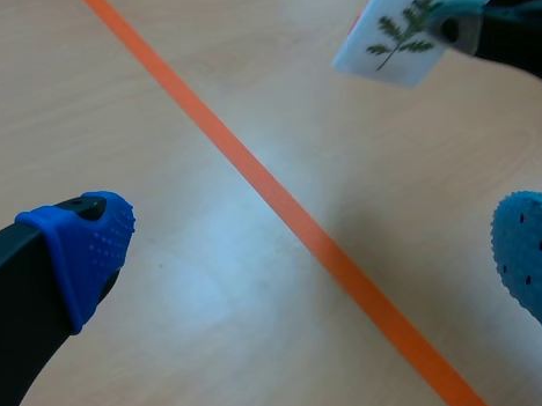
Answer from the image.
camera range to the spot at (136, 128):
36.1cm
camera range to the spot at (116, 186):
32.9cm
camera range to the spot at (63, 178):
32.9cm
